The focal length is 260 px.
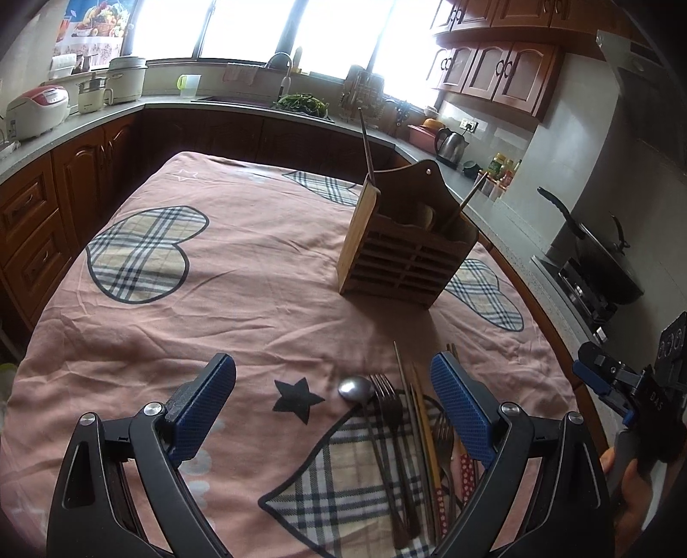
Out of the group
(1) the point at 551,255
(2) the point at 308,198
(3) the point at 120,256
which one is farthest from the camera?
(1) the point at 551,255

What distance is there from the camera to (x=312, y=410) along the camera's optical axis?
211mm

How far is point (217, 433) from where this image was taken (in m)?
0.17

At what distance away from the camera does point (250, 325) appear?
0.26 meters

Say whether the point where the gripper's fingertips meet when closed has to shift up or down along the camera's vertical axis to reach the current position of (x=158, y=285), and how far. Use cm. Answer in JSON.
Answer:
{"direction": "up", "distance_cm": 3.0}

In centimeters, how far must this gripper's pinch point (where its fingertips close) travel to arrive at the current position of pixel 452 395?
6.4

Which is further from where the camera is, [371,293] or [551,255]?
[551,255]

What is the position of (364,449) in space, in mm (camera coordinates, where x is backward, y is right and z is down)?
(-197, 29, 146)

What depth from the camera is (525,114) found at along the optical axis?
735mm

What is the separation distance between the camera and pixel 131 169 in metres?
1.04

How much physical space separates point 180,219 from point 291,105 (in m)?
1.32

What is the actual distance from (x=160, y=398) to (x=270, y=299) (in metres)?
0.16

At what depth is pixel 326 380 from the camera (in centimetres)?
23.7

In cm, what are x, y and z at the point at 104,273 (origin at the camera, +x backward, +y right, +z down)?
(-23.0, -26.8, -1.0)

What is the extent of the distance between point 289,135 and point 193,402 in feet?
4.59

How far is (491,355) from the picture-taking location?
0.33 m

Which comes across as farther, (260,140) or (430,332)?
(260,140)

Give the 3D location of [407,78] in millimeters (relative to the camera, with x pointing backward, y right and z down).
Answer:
(-1594, 616, -1622)

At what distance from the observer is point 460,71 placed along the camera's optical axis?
1.07 m

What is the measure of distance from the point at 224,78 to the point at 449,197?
1.83 m

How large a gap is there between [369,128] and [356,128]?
217mm

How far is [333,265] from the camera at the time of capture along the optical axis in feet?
1.25

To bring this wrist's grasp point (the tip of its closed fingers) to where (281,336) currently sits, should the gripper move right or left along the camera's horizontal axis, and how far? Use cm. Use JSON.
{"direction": "left", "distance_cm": 4.9}

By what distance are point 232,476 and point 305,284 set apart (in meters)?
0.23

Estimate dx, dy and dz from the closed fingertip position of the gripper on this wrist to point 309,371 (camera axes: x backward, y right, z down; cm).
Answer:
(-10.9, -2.0, 5.0)

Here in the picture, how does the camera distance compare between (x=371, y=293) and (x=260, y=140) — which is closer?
(x=371, y=293)

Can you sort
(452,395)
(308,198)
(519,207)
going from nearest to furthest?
(452,395) → (308,198) → (519,207)
